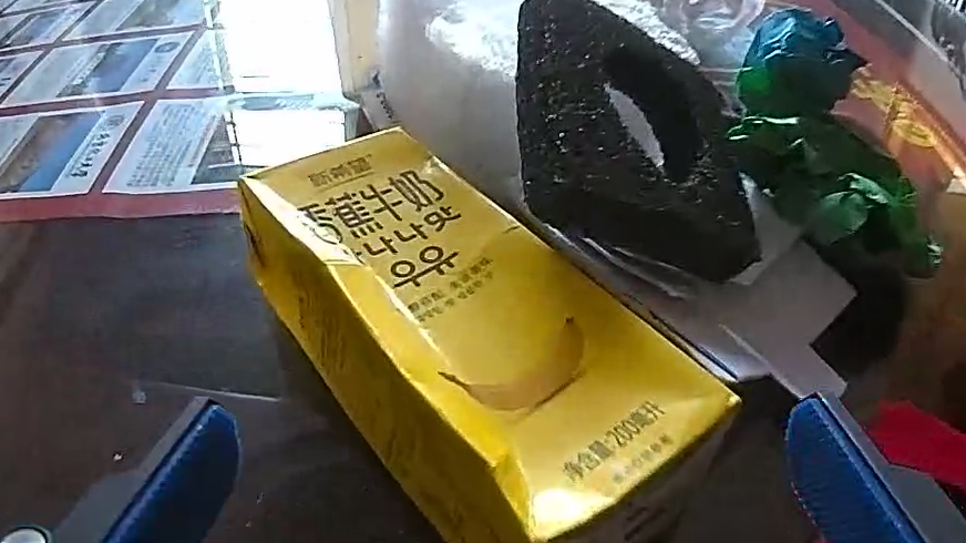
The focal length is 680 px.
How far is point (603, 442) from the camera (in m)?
0.10
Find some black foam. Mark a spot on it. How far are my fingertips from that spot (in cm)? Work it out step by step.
Where the fingertips would meet: at (512, 389), depth ≈ 13.1 cm
Black foam: at (586, 174), depth ≈ 14.6 cm
Ahead = object depth − fingertip depth = 14.6 − 13.1 = 1.5 cm
Right of the fingertips ≈ 1.6 cm
Down from the fingertips ≈ -4.3 cm
Total distance = √(ahead² + right² + down²) = √(1.5² + 1.6² + (-4.3)²) = 4.8 cm
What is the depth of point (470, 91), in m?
0.19
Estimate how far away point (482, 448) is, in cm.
10.1
